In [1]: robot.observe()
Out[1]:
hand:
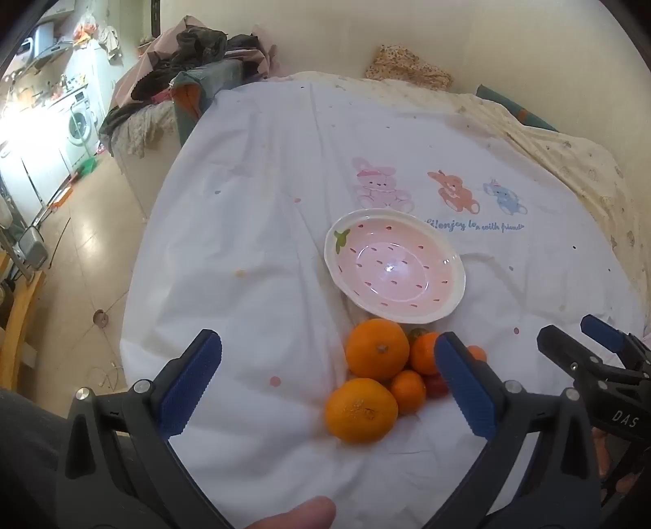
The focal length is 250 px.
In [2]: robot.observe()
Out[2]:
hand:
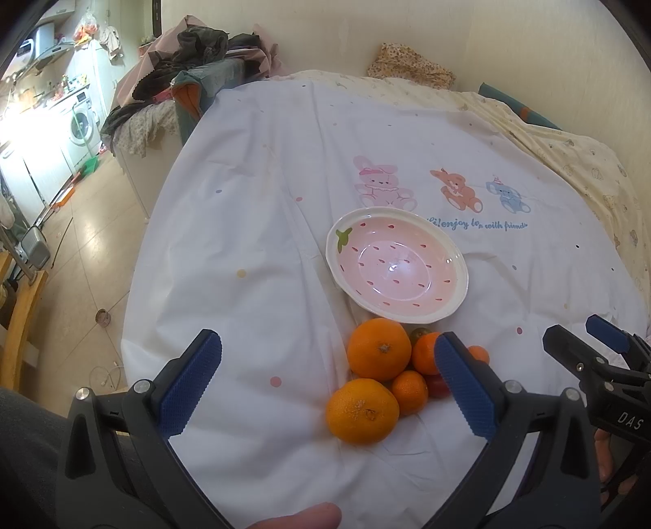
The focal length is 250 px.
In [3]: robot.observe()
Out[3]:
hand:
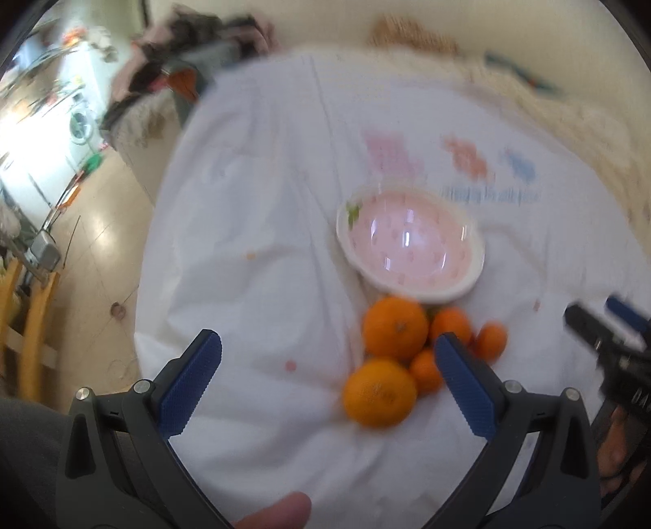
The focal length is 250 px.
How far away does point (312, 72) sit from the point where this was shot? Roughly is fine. 572 mm
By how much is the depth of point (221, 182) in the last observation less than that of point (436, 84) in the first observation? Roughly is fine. 960 mm
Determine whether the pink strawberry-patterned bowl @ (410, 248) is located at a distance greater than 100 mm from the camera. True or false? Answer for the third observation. true
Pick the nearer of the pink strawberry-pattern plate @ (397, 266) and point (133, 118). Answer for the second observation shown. the pink strawberry-pattern plate @ (397, 266)
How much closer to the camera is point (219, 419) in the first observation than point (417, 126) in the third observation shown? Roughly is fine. 307 mm
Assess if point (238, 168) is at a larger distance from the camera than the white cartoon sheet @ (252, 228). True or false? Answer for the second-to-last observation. true
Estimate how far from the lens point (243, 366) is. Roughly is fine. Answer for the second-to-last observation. 211 mm
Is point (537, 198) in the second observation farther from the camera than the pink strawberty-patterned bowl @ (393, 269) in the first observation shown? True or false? true
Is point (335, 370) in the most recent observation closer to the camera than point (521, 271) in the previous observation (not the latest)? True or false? true
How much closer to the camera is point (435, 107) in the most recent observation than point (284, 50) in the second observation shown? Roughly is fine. 515 mm
